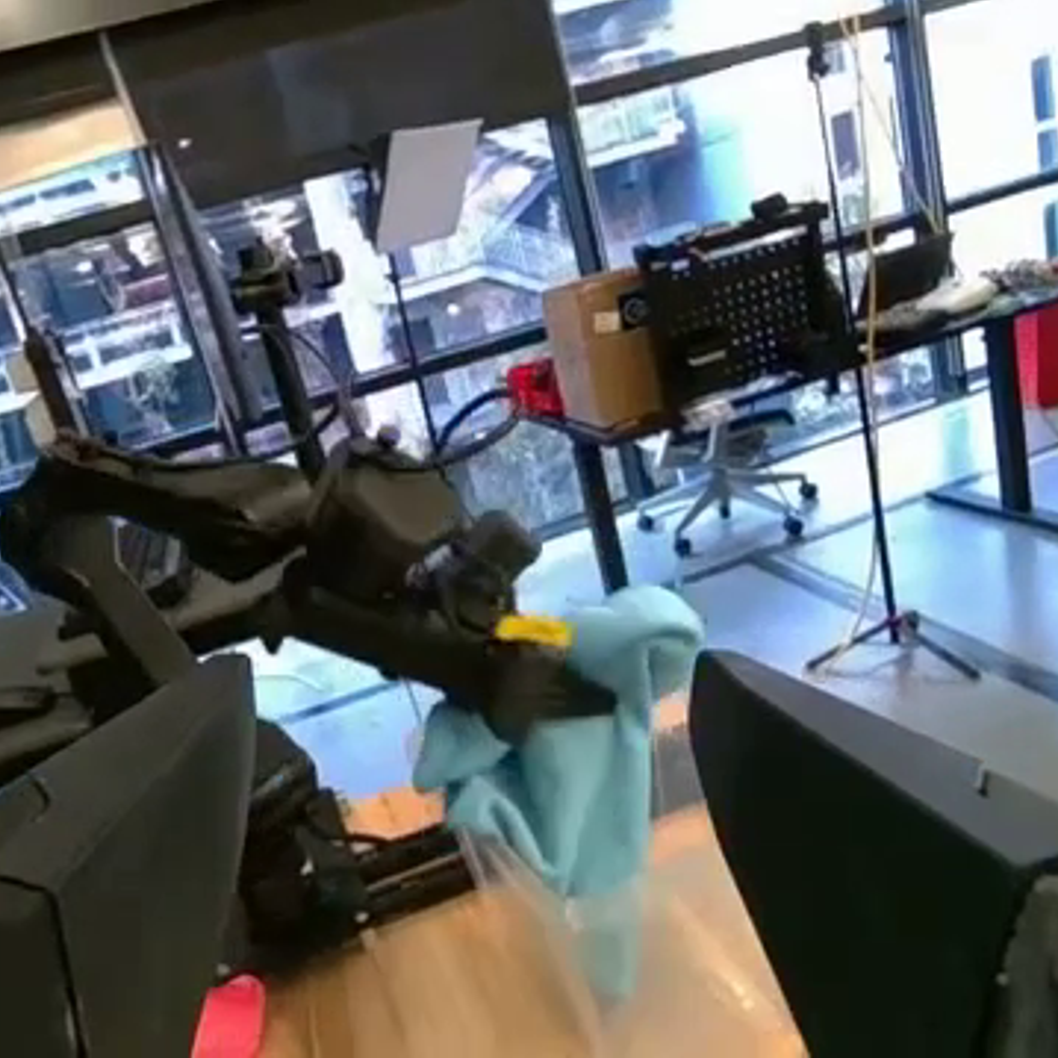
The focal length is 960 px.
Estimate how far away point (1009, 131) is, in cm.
418.5
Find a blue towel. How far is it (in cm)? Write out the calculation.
Position in the image: (549, 794)
Endpoints: (421, 752), (650, 797)
Apparent size = sqrt((650 - 421)^2 + (797 - 752)^2) = 233 px
Real size: about 13.0 cm
Depth = focal length * real size / apparent size = 960 * 13.0 / 233 = 53.6 cm
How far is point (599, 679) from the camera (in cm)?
49.4
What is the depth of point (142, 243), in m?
3.545
